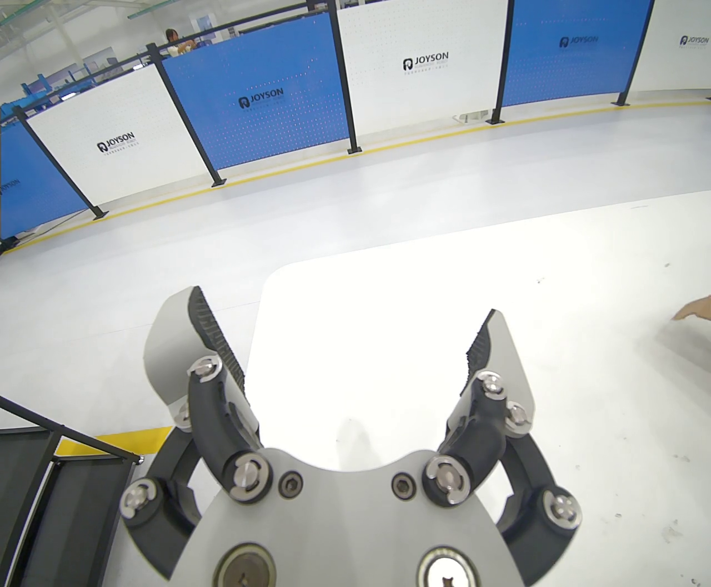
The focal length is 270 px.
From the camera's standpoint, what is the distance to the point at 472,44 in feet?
6.771

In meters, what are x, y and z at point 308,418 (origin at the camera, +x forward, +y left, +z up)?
(0.271, 0.039, -0.121)

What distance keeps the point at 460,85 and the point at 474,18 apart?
1.585 ft

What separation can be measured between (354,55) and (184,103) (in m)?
1.429

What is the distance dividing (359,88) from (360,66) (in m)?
0.153

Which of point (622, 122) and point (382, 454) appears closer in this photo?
point (382, 454)

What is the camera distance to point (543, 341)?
283 mm

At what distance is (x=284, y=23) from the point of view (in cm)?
182.4

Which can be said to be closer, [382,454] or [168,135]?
[382,454]

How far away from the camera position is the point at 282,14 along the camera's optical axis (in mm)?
1845

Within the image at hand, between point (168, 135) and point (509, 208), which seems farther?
point (168, 135)

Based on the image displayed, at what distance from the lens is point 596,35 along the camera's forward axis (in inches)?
77.39

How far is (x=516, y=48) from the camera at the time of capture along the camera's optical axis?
207.6cm

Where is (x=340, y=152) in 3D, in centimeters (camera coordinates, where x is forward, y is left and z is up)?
(261.5, 5.5, 147.6)

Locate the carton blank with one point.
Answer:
(698, 309)

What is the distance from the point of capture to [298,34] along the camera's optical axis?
188.2cm

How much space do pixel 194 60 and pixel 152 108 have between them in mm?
516

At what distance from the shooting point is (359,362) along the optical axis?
30.4 centimetres
